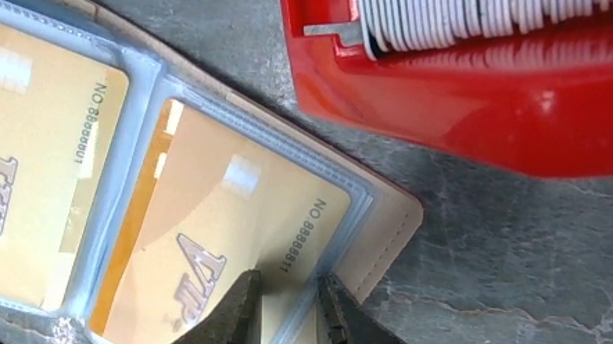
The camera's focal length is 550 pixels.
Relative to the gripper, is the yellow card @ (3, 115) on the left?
yes
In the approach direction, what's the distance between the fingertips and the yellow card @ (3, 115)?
3.1 centimetres
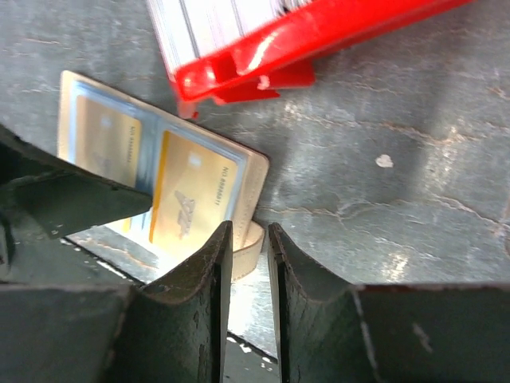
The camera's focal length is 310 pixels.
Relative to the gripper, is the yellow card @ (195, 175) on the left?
yes
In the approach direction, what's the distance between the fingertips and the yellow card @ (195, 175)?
4.7 centimetres
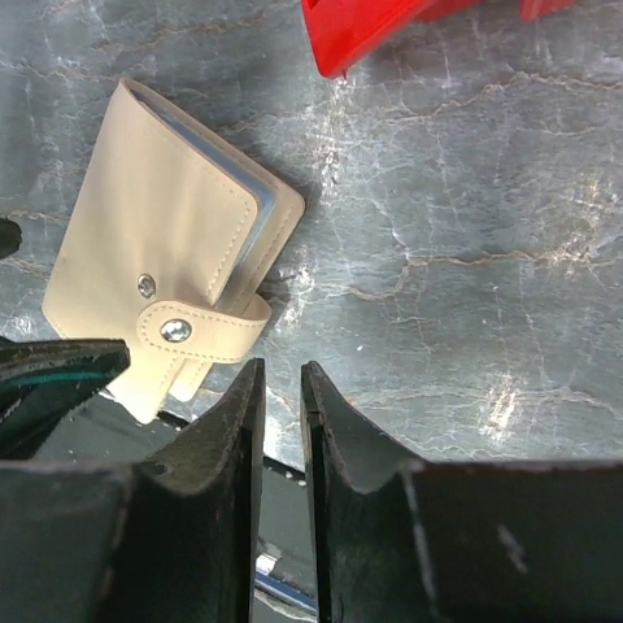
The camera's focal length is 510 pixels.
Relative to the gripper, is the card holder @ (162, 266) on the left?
yes
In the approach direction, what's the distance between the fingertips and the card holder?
4.1 centimetres
